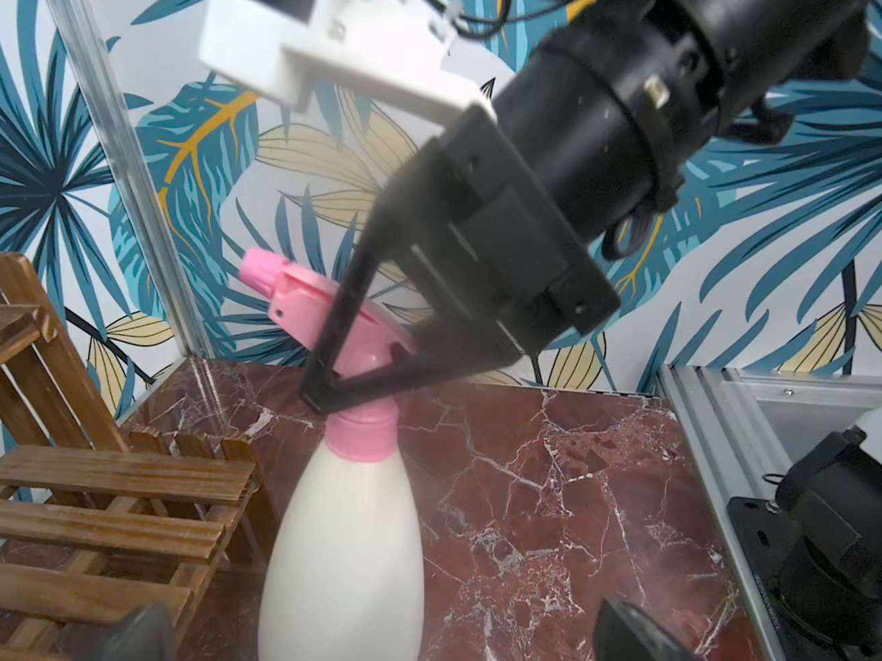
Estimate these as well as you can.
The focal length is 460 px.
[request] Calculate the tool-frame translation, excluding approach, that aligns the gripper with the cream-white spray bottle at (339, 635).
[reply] 0.7 inches to the left; 3.8 inches down
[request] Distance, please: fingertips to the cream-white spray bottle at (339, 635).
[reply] roughly 4.5 inches
